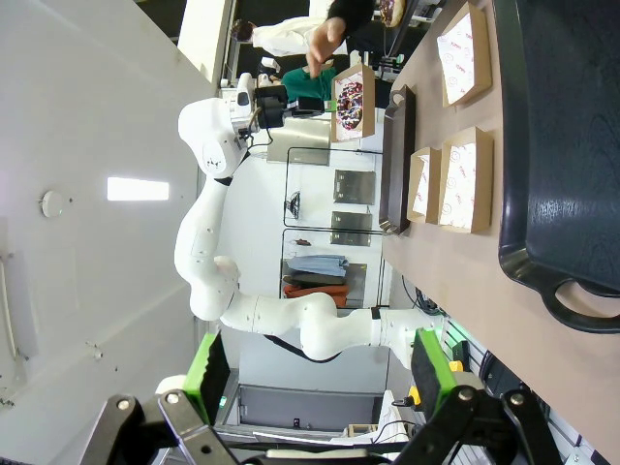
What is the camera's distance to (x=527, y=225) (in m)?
0.33

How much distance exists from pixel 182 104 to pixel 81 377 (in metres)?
2.88

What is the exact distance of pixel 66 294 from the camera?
181.3 centimetres

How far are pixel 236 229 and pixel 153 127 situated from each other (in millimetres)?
1827

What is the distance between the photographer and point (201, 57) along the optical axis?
396.4cm

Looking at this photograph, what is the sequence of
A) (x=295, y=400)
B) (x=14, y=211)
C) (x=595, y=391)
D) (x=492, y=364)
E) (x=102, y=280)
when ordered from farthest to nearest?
(x=295, y=400), (x=102, y=280), (x=14, y=211), (x=492, y=364), (x=595, y=391)

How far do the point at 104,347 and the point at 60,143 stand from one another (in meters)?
1.48

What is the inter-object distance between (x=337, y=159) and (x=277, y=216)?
1.04m

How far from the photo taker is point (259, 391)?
4242 millimetres

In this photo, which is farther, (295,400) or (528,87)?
(295,400)

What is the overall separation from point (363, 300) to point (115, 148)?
10.599ft

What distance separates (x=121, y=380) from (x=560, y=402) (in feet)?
9.79

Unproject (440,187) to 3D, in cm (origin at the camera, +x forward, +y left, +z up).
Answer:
(56.5, -21.3, 9.0)

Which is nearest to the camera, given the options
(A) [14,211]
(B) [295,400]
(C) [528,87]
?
(C) [528,87]

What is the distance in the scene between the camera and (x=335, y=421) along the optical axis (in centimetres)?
419.0

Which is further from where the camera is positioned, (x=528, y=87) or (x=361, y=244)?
(x=361, y=244)

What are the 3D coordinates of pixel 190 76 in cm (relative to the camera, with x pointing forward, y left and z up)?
(354.4, 141.7, 187.7)

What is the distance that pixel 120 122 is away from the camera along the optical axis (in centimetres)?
232.6

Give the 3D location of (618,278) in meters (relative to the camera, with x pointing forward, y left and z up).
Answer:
(0.190, -0.226, -0.028)

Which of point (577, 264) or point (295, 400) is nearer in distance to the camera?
point (577, 264)

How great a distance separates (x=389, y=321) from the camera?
982mm

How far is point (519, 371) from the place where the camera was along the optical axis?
31.6 cm

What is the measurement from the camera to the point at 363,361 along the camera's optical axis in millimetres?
4208
